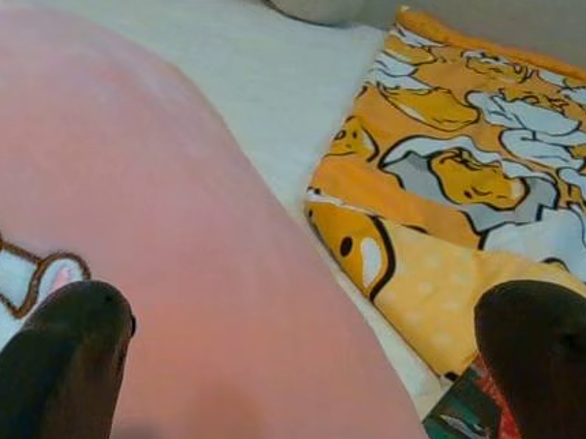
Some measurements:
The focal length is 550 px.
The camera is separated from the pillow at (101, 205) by 18 cm.
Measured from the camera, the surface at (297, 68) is 81 cm away.
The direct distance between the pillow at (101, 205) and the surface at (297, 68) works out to 68 cm.
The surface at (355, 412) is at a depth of 18 cm.
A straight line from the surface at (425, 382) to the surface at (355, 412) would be 17 cm long.
